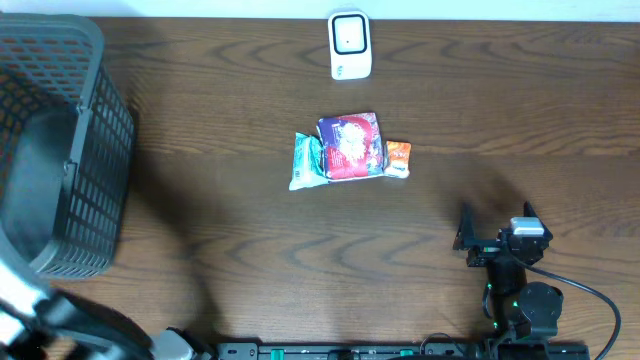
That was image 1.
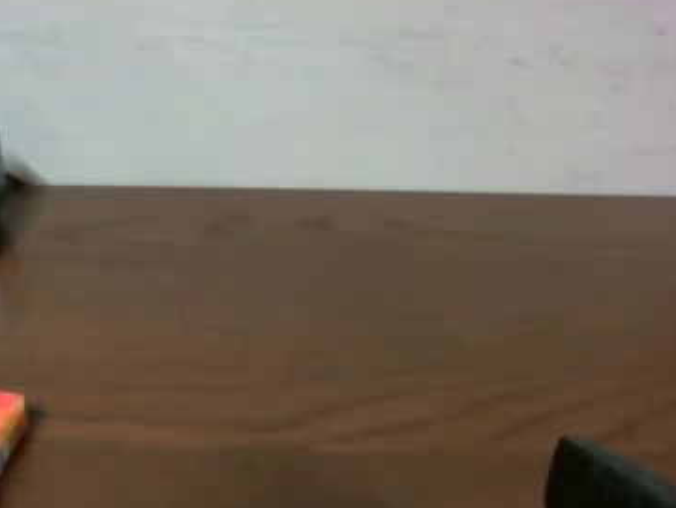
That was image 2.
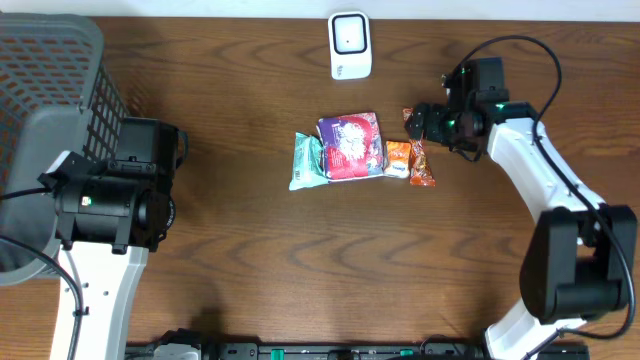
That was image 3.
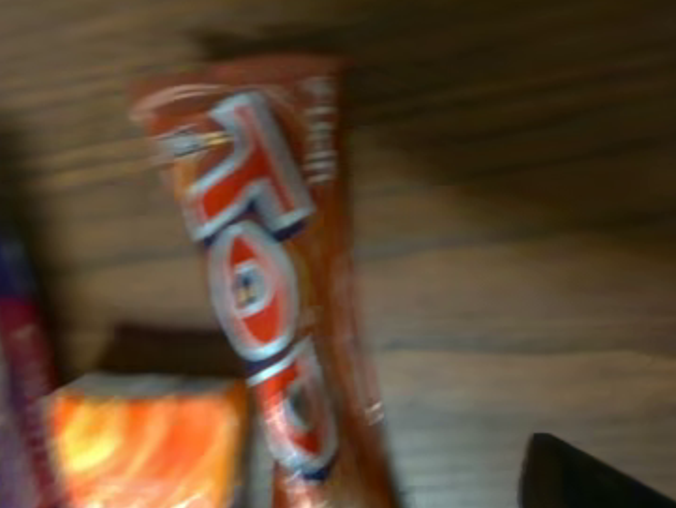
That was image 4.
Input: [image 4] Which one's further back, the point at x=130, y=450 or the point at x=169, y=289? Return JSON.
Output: {"answer": "point at x=169, y=289"}
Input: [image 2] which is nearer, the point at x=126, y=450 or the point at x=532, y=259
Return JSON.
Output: {"answer": "point at x=126, y=450"}
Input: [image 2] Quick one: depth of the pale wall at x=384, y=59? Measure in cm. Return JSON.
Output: {"answer_cm": 56.2}
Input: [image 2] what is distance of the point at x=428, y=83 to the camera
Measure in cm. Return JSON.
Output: {"answer_cm": 58.1}
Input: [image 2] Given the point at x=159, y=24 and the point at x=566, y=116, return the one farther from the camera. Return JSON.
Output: {"answer": "point at x=566, y=116"}
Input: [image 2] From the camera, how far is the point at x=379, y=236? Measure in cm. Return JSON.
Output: {"answer_cm": 53.1}
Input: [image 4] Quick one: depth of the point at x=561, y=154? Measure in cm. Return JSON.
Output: {"answer_cm": 15.7}
